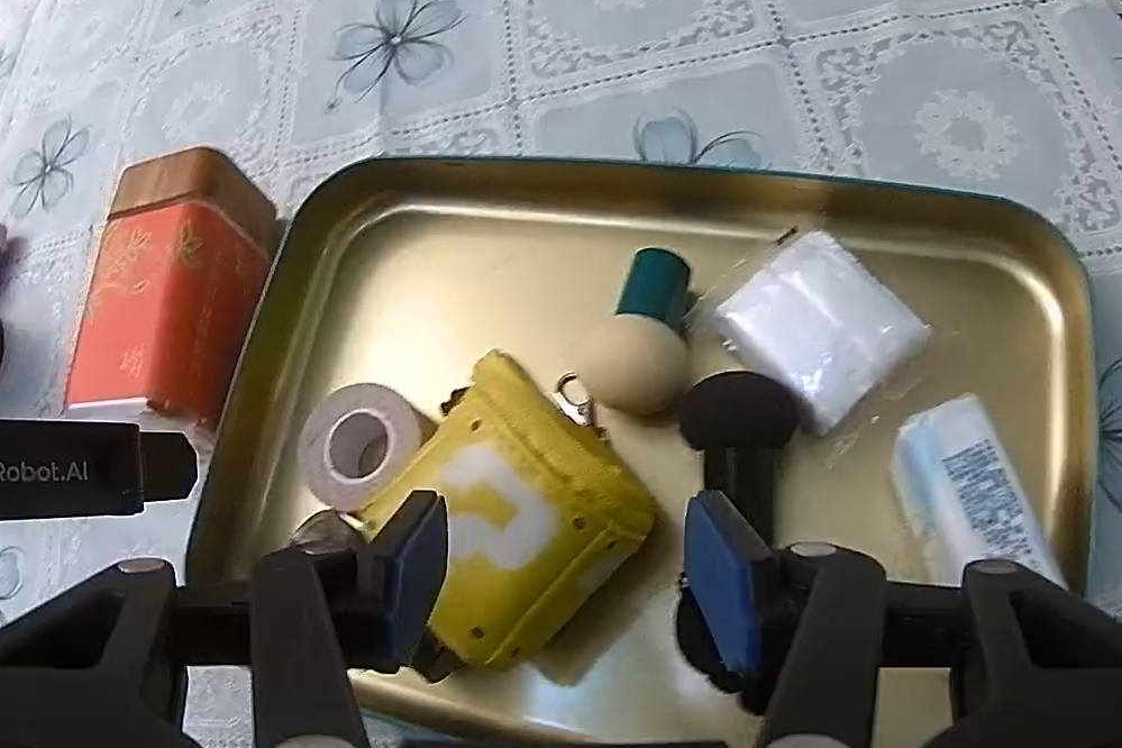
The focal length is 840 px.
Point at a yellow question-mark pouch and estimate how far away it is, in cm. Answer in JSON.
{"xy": [525, 517], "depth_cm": 22.0}
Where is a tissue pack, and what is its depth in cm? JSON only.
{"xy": [979, 483], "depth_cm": 20.7}
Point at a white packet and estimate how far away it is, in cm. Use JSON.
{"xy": [822, 326], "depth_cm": 26.4}
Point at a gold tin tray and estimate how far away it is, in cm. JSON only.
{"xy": [985, 247], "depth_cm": 27.9}
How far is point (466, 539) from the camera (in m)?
0.222
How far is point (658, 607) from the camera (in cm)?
26.4
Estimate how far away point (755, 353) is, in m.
0.273
